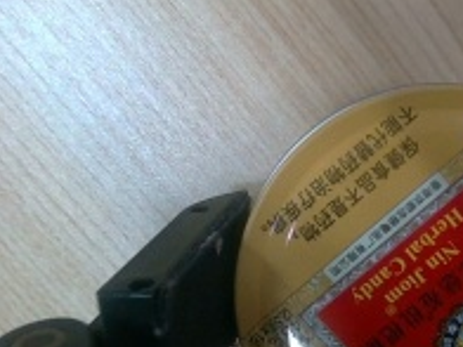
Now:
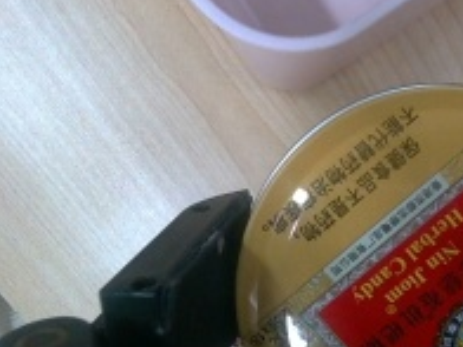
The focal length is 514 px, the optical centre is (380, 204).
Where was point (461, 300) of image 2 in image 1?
moved
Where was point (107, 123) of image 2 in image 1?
out of view
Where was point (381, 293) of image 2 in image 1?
moved
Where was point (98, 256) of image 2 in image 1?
hidden
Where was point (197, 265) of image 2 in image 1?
on the gripper
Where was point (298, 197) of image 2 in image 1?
moved
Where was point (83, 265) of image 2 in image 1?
hidden
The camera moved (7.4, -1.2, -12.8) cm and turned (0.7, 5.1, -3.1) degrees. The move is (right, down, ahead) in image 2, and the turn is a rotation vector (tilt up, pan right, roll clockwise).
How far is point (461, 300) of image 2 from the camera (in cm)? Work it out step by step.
Match in image 1: it moved, so can't triangulate
Depth ≈ 8.3 cm
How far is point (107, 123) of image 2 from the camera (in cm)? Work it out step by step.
Match in image 1: out of view, so can't triangulate
Depth ≈ 22.3 cm
